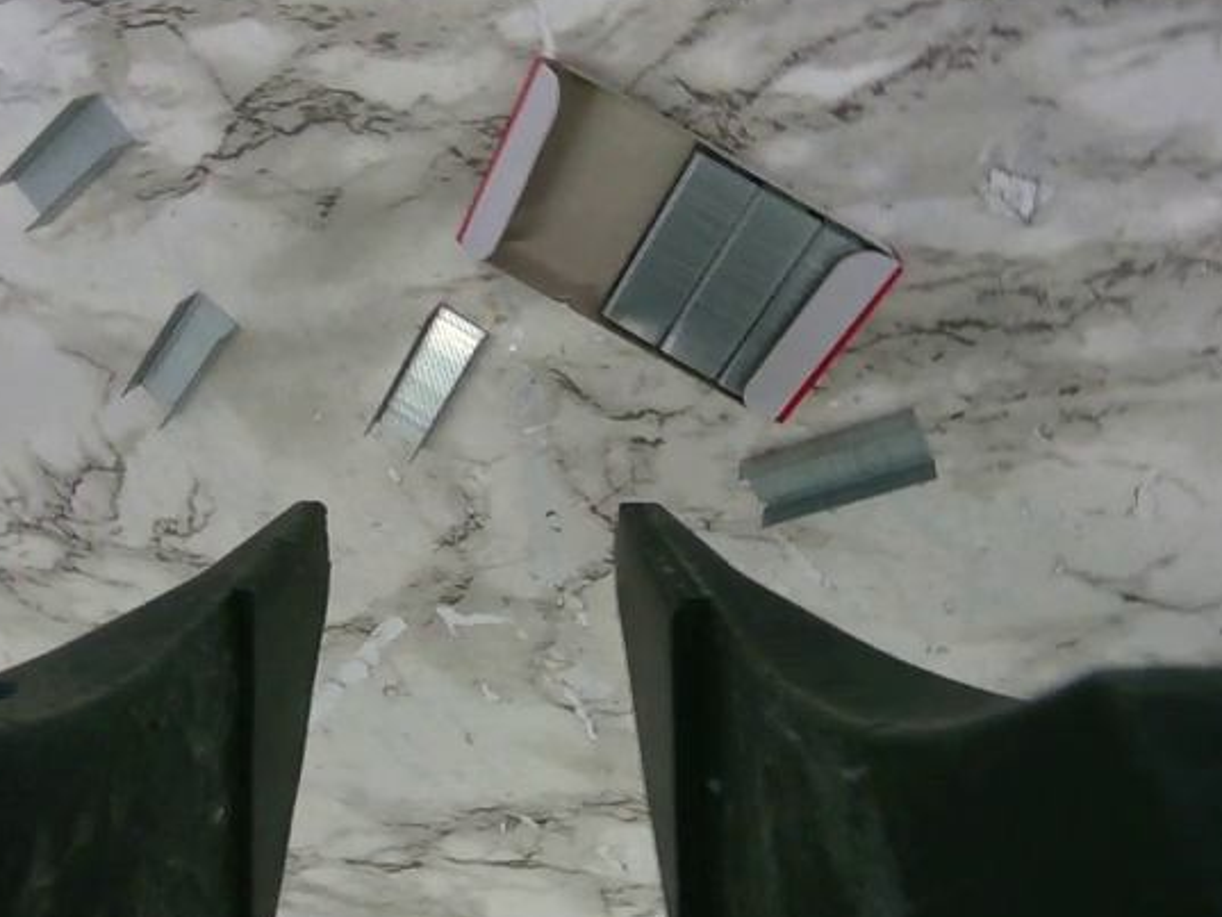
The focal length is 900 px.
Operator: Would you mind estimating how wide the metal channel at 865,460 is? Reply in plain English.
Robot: The real width of the metal channel at 865,460 is roughly 0.016 m.
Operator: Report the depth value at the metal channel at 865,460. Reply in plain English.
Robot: From the lens, the metal channel at 865,460 is about 0.182 m away.
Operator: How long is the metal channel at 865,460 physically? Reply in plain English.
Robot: The maximum extent of the metal channel at 865,460 is roughly 0.035 m.
